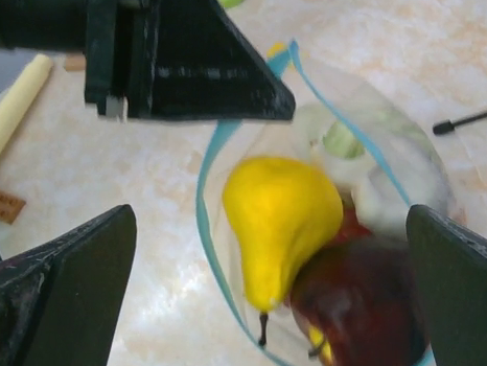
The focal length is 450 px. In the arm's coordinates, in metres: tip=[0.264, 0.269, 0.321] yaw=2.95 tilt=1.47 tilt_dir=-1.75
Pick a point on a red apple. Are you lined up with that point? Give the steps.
Red apple: at (352, 295)
Spot straight below the gripper: (304, 306)
Offset right in the picture ≈ 0.025 m
Offset up in the picture ≈ 0.001 m
Picture right, in the arm's axes = (cos(yaw), sin(yaw)) = (cos(2.95), sin(2.95)) = (-0.982, 0.190)
Picture up, in the arm's axes = (-sin(yaw), cos(yaw)) = (-0.190, -0.982)
Move = offset right × picture right + offset up × picture up = 0.025 × (-0.982, 0.190) + 0.001 × (-0.190, -0.982) = (-0.025, 0.004) m
Target = tip + move = (0.264, 0.269) + (-0.025, 0.004) = (0.239, 0.273) m
Length of the move = √((-0.025)² + 0.004²) = 0.025 m
Lined up (within 0.02 m)? 0.025 ≥ 0.02, so no
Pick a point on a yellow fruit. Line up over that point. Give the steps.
Yellow fruit: at (281, 201)
Spot straight below the gripper: (304, 306)
Offset right in the picture ≈ -0.008 m
Offset up in the picture ≈ 0.048 m
Picture right, in the arm's axes = (cos(yaw), sin(yaw)) = (cos(2.95), sin(2.95)) = (-0.982, 0.190)
Picture up, in the arm's axes = (-sin(yaw), cos(yaw)) = (-0.190, -0.982)
Move = offset right × picture right + offset up × picture up = -0.008 × (-0.982, 0.190) + 0.048 × (-0.190, -0.982) = (-0.001, -0.049) m
Target = tip + move = (0.264, 0.269) + (-0.001, -0.049) = (0.263, 0.220) m
Length of the move = √((-0.001)² + (-0.049)²) = 0.049 m
Lined up before the move (within 0.02 m)? 0.049 ≥ 0.02, so no
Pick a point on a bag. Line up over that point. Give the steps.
Bag: at (392, 178)
Spot straight below the gripper: (304, 306)
Offset right in the picture ≈ 0.057 m
Offset up in the picture ≈ 0.080 m
Picture right, in the arm's axes = (cos(yaw), sin(yaw)) = (cos(2.95), sin(2.95)) = (-0.982, 0.190)
Picture up, in the arm's axes = (-sin(yaw), cos(yaw)) = (-0.190, -0.982)
Move = offset right × picture right + offset up × picture up = 0.057 × (-0.982, 0.190) + 0.080 × (-0.190, -0.982) = (-0.071, -0.068) m
Target = tip + move = (0.264, 0.269) + (-0.071, -0.068) = (0.193, 0.201) m
Length of the move = √((-0.071)² + (-0.068)²) = 0.098 m
Lined up before the move (within 0.02 m)? 0.098 ≥ 0.02, so no
